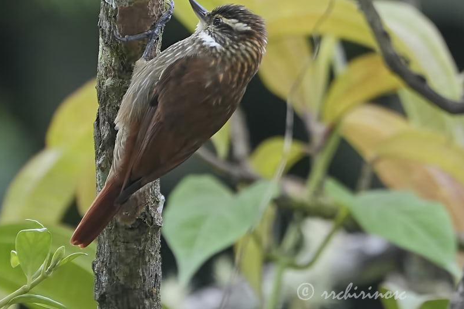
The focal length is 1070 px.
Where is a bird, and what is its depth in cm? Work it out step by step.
Location: (178, 105)
Edges: (72, 242), (250, 10)
Apparent span = sqrt((250 - 72)**2 + (242 - 10)**2) = 292 px
Real span ~ 11.0 cm
Depth = focal length * real span / apparent span = 1070 * 11.0 / 292 = 40.3 cm
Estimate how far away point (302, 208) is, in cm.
50.1
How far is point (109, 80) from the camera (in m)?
0.334
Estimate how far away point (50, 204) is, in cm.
48.1
